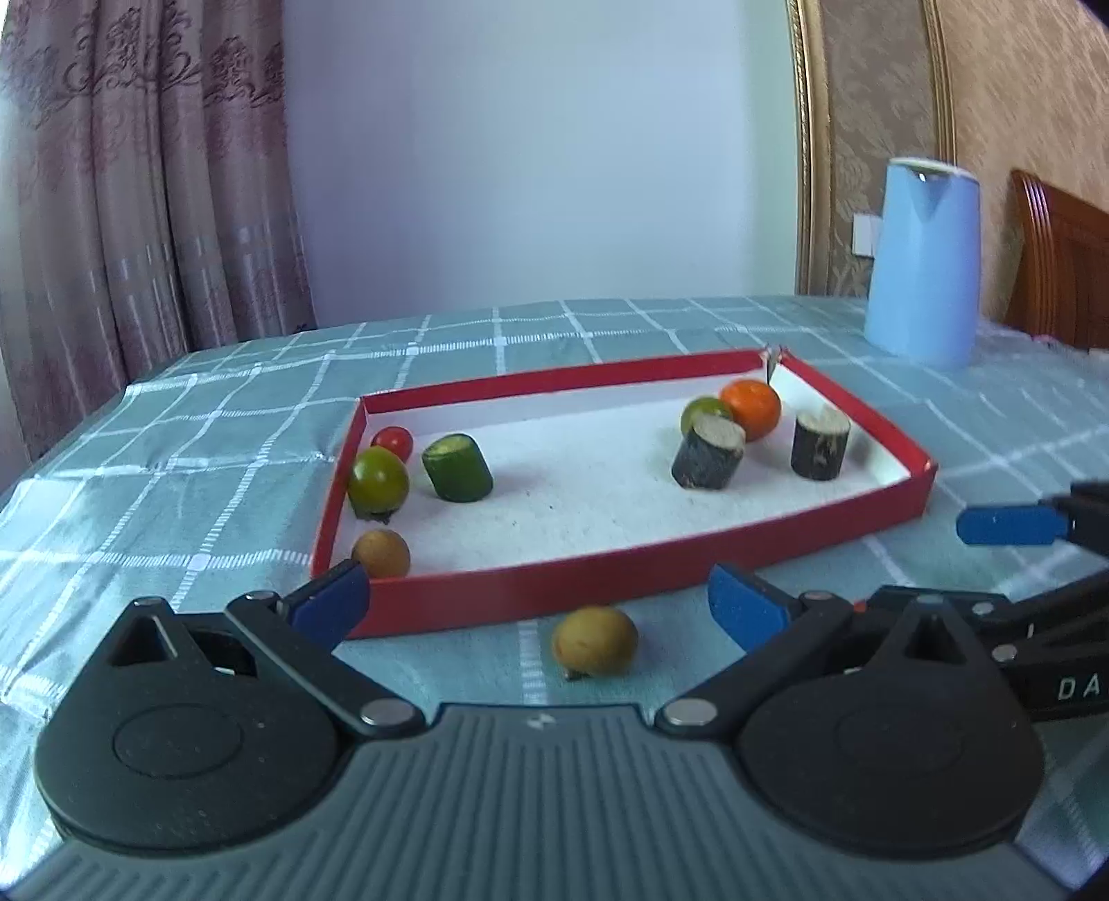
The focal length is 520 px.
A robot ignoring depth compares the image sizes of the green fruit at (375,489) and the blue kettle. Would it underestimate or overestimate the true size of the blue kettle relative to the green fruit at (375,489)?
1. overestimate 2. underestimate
2. underestimate
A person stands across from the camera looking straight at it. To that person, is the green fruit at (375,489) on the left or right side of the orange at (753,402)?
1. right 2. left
1. right
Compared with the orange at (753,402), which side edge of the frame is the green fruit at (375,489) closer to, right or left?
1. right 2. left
2. left
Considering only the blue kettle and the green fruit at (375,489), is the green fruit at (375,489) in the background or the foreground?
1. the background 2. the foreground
2. the foreground
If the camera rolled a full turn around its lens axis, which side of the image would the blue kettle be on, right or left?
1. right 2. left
1. right
